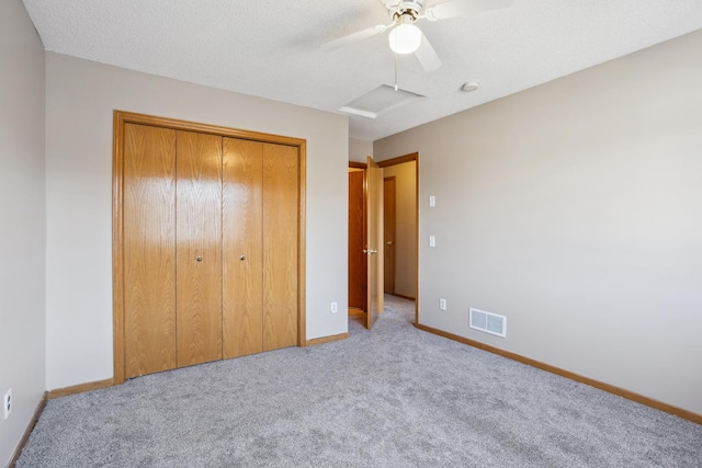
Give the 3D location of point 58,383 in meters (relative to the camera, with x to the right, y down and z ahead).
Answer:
(-2.04, 1.04, 2.38)

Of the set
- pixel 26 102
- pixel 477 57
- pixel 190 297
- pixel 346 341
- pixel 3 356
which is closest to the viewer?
pixel 3 356

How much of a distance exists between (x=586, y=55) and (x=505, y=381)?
8.11 ft

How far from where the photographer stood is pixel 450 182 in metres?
3.70

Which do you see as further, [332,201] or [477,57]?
[332,201]

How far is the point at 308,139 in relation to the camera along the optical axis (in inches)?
137

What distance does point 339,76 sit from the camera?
2758mm

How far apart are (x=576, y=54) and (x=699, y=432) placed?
98.7 inches

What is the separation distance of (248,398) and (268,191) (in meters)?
1.81

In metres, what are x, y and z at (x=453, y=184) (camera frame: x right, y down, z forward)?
(1.11, -0.53, 3.67)

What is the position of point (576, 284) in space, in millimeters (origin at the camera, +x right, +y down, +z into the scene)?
(1784, 399, 2691)

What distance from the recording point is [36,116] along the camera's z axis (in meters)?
2.14

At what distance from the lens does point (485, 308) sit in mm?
3355

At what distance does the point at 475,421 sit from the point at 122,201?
9.60 feet

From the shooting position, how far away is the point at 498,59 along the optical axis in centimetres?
246

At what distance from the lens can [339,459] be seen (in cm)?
174

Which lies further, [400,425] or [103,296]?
[103,296]

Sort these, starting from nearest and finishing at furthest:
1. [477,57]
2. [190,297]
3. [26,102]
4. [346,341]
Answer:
[26,102], [477,57], [190,297], [346,341]

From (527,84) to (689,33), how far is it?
0.98 m

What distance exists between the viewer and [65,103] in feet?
7.86

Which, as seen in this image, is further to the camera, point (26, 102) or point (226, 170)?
point (226, 170)

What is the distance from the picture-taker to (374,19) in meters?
2.01

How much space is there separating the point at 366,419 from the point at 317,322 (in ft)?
5.02
